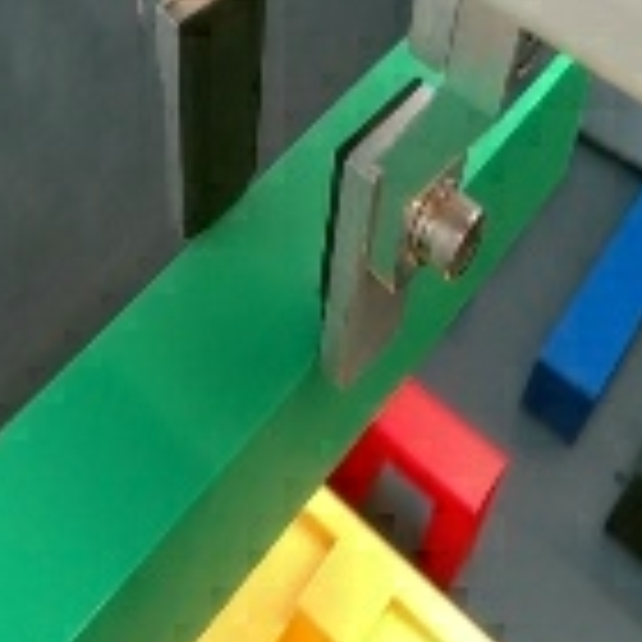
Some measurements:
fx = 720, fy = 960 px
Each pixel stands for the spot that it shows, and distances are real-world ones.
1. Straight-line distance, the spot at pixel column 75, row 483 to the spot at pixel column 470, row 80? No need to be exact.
9 cm.
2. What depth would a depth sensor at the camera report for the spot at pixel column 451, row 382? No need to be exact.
47 cm.
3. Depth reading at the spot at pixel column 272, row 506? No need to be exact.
17 cm.
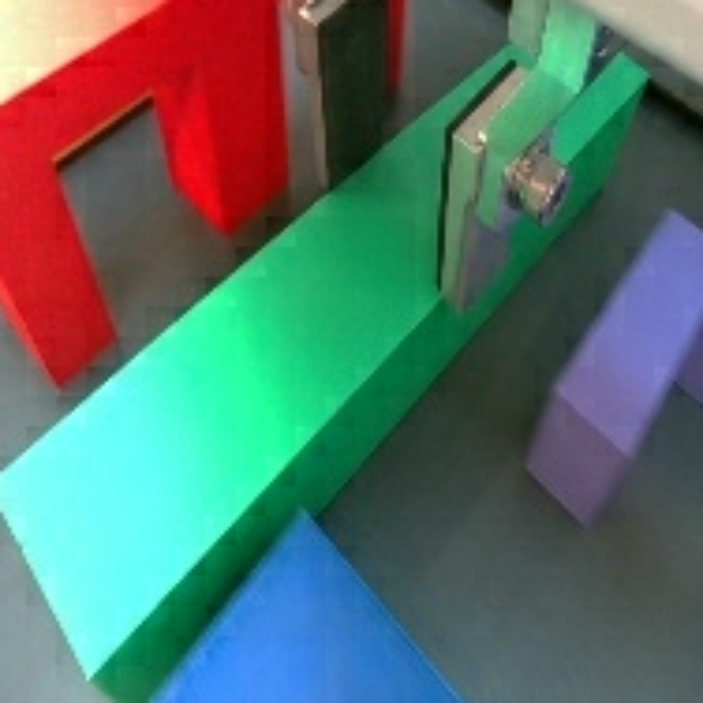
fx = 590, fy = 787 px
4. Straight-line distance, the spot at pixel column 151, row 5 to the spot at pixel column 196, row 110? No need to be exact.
3 cm.
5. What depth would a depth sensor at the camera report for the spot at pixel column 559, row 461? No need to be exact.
15 cm.
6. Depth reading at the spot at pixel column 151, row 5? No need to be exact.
14 cm.
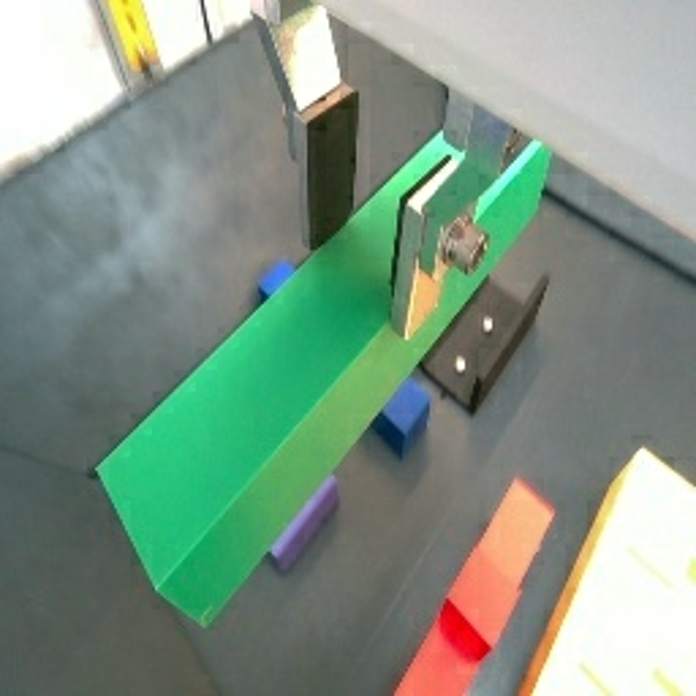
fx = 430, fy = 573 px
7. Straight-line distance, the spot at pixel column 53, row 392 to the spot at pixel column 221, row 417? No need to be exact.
32 cm.
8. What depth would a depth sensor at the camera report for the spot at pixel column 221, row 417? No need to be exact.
15 cm.
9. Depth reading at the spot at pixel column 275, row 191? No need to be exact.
48 cm.
